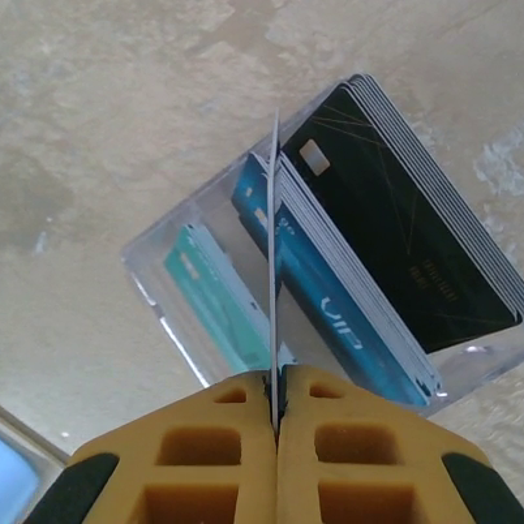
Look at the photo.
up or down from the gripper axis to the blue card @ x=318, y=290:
down
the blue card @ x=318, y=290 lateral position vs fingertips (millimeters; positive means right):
+12
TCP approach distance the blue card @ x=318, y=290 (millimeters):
72
